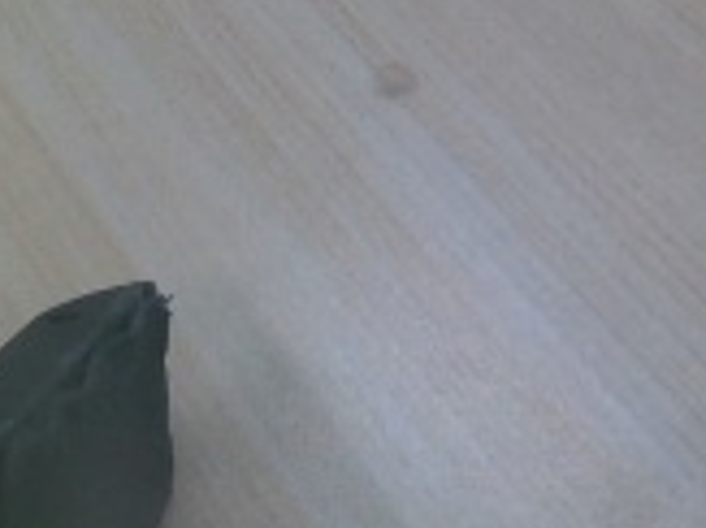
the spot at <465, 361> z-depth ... 0.110 meters.
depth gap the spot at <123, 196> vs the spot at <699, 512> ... 0.028 meters.
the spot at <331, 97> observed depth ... 0.132 meters.
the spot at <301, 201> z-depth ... 0.124 meters.
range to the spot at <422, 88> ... 0.131 meters.
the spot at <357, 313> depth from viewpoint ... 0.115 meters.
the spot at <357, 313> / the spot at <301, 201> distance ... 0.018 meters.
